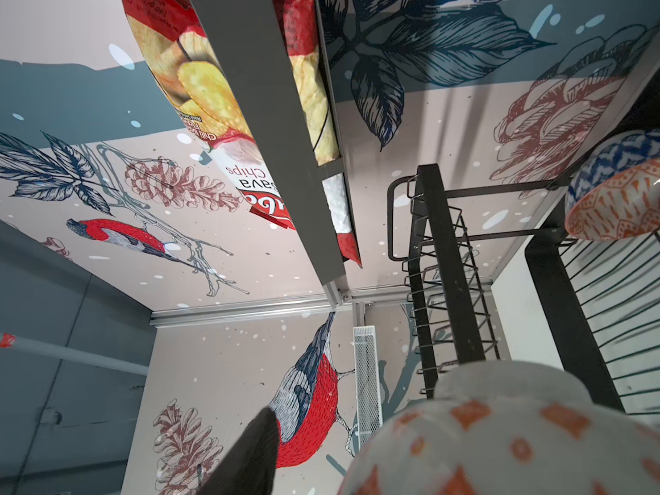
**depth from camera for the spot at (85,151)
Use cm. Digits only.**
45.8

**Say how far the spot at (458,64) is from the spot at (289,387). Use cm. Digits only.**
74.0

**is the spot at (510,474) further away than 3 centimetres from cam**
yes

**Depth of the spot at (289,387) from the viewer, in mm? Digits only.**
782

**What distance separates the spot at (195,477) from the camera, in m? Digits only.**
0.730

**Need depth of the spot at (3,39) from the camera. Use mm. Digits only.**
338

